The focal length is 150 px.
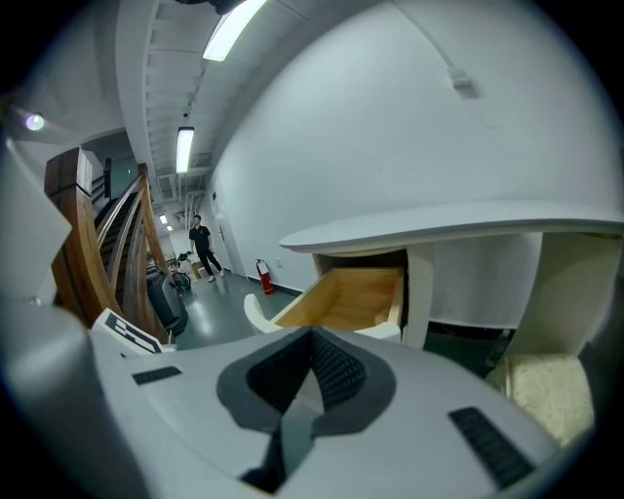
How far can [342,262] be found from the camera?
0.484m

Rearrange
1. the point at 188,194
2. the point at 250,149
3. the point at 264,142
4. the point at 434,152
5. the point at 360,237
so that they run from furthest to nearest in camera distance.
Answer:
the point at 188,194, the point at 250,149, the point at 264,142, the point at 434,152, the point at 360,237

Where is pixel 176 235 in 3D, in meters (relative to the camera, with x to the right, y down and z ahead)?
(-5.030, -0.601, 4.271)

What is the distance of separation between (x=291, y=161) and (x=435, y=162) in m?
0.968

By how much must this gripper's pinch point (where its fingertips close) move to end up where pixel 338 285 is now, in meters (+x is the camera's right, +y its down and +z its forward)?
(0.086, 0.050, 0.337)

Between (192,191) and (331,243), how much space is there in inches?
168.70

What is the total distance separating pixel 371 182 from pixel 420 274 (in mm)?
609

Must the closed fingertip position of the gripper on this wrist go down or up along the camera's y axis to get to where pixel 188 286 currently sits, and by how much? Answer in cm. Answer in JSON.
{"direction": "down", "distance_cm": 74.7}

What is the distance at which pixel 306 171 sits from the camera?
985mm

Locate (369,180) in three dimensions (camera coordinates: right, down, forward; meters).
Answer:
(0.306, -0.390, 0.735)

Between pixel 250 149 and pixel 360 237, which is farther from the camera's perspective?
pixel 250 149

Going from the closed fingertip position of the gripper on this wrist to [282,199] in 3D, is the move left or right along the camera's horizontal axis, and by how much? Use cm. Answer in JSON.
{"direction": "left", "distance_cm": 27.0}

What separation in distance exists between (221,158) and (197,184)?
1.732 metres

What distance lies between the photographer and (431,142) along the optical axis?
46.8cm

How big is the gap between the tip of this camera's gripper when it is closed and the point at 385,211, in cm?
78.4

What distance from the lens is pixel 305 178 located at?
101.4 cm

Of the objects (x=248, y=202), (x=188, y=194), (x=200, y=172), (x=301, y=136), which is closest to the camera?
(x=301, y=136)

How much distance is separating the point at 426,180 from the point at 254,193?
1573 mm

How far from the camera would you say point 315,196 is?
1.012 m

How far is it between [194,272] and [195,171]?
3.988 meters

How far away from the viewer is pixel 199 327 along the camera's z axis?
139.3 centimetres

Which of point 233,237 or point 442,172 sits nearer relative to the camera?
point 442,172

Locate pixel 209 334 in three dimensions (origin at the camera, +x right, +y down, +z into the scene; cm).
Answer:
(-112.2, 89.8, 126.7)

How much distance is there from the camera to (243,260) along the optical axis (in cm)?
245.1

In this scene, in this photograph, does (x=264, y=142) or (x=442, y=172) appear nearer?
(x=442, y=172)

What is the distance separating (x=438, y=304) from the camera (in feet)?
2.149

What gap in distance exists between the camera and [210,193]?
2.801 meters
